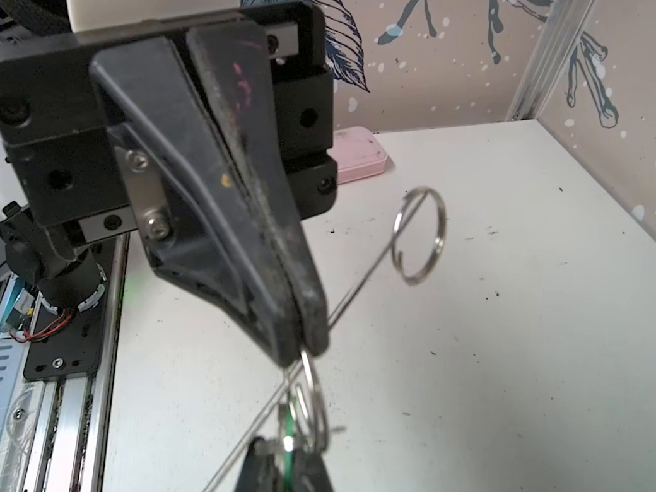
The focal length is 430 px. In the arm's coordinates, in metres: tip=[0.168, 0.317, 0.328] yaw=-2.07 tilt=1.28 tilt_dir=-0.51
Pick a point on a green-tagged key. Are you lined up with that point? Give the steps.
Green-tagged key: at (289, 426)
Spot straight below the gripper: (278, 456)
Gap right in the image: about 0.002 m
Gap up in the image: about 0.002 m
Image right, in the arm's axes = (cos(yaw), sin(yaw)) = (cos(-2.07), sin(-2.07)) = (-0.479, -0.878)
Image up, in the arm's axes = (-sin(yaw), cos(yaw)) = (0.878, -0.479)
Move = gap right * image right + gap up * image up = 0.002 * (-0.479, -0.878) + 0.002 * (0.878, -0.479) = (0.001, -0.003) m
Target = tip + move = (0.168, 0.317) + (0.001, -0.003) = (0.169, 0.314) m
Length of the move = sqrt(0.001^2 + (-0.003)^2) = 0.003 m
Lined up (within 0.02 m)? 0.003 < 0.02, so yes
